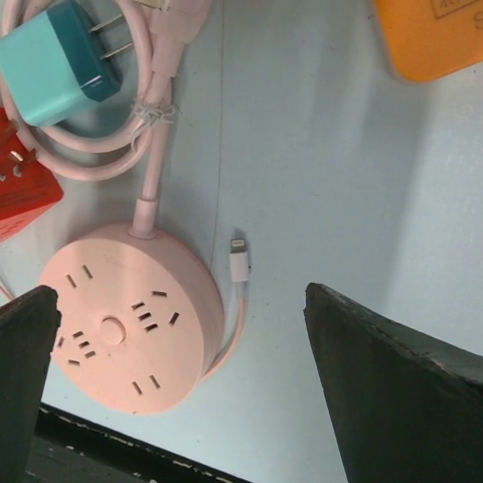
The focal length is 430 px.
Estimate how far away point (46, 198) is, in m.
0.231
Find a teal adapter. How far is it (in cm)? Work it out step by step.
Pixel: (60, 79)
Endpoints: (8, 86), (100, 43)
Span in pixels = √((100 - 8)² + (86 - 43)²) = 102 px
Actual span ≈ 4.6 cm
Distance = focal length × actual span / span in pixels = 430 × 4.6 / 102 = 19.4 cm
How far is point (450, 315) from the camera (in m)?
0.183
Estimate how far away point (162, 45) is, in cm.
17.4
